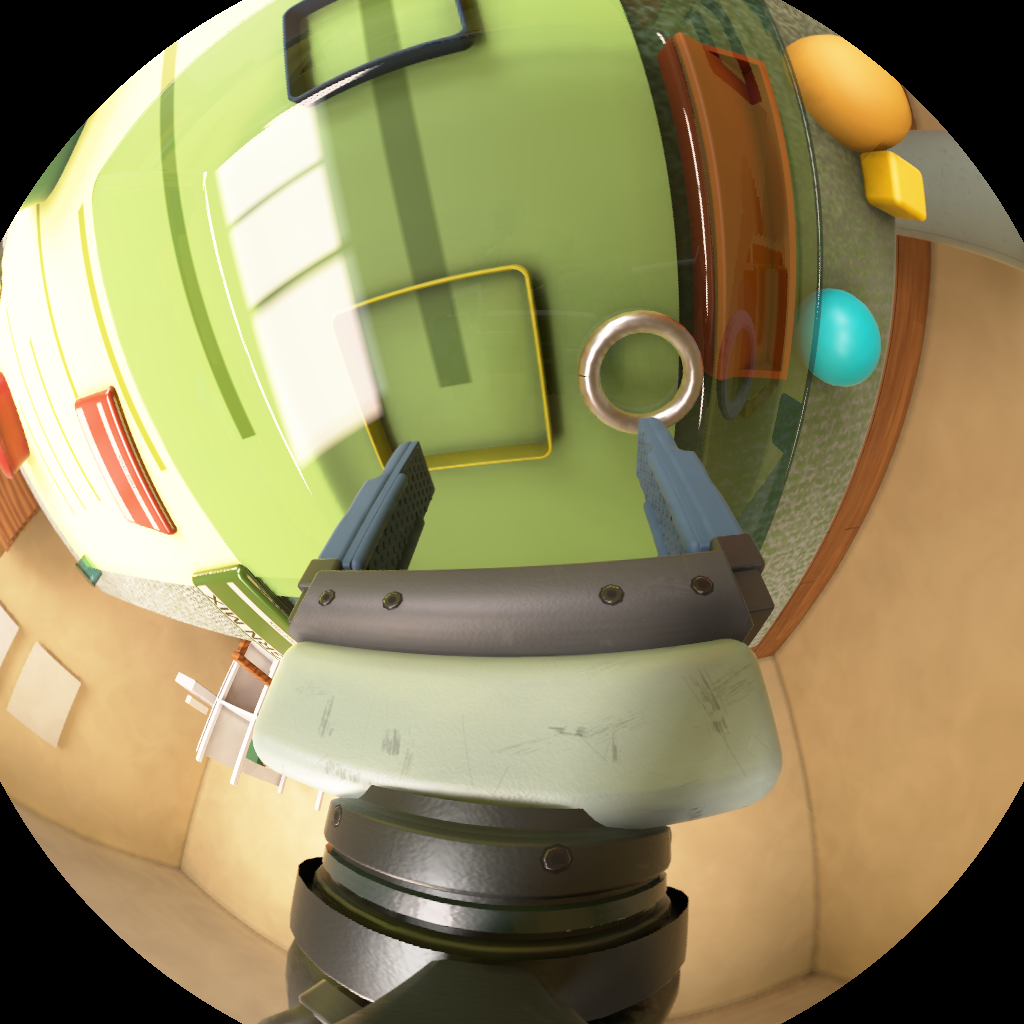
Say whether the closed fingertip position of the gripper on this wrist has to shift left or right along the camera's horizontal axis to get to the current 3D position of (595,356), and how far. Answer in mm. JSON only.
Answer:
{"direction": "right", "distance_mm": 34}

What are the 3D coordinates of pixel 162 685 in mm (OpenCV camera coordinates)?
(-3002, 1490, 1628)

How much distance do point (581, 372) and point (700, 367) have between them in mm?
66

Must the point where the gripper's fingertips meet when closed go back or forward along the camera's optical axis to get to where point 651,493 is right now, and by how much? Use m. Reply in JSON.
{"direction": "back", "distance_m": 0.028}

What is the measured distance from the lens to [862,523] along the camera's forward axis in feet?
3.861

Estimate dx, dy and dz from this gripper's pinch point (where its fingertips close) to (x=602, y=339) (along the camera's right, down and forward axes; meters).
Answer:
(0.037, -0.060, 0.003)

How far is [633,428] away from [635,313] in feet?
0.211

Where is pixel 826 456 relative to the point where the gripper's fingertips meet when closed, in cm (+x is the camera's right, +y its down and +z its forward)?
(27.5, -2.5, 6.9)

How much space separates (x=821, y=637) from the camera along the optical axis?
4.884 feet

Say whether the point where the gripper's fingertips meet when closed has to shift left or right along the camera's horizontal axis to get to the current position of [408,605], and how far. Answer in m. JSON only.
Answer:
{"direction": "left", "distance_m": 0.028}

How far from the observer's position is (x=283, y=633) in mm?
446

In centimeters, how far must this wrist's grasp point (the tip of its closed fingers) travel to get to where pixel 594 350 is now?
6.5

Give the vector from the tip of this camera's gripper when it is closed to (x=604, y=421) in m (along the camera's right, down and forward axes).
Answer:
(0.044, -0.025, 0.033)

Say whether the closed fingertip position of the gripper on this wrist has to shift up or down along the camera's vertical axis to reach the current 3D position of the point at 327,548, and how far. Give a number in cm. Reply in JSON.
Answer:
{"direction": "down", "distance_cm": 3.7}

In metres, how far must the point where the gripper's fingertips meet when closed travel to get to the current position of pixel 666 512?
0.067

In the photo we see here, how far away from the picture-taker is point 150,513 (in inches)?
11.99

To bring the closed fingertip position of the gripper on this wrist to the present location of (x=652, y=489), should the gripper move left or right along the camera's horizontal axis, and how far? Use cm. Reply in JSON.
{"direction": "right", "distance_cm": 4.5}

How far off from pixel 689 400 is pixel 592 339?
0.064 metres

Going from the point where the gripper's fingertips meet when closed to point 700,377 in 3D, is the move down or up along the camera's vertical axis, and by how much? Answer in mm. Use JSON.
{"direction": "up", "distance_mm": 47}

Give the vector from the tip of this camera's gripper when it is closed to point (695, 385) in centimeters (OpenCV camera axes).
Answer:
(9.2, -4.4, 1.1)
